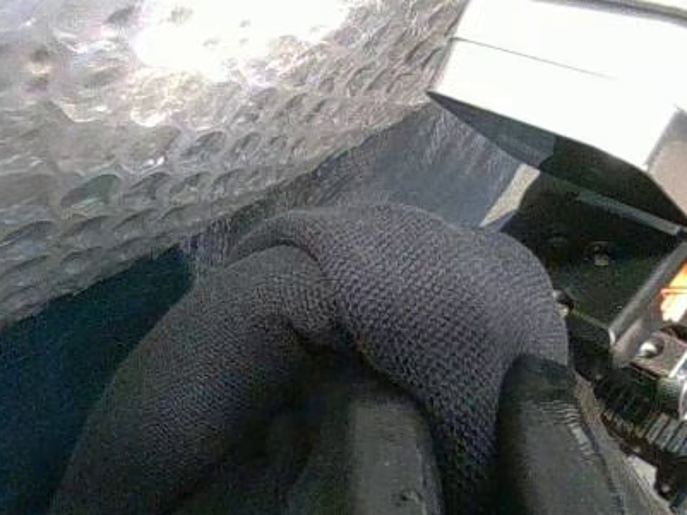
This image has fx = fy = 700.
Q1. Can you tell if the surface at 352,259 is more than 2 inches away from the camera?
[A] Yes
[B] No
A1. A

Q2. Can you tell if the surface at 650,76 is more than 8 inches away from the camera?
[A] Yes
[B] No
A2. B

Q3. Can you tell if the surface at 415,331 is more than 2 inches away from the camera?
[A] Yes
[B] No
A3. A

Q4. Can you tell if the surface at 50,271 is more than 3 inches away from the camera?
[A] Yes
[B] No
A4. A

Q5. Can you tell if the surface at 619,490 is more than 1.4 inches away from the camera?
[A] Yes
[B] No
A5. A

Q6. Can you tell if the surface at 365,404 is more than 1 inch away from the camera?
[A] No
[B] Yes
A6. B

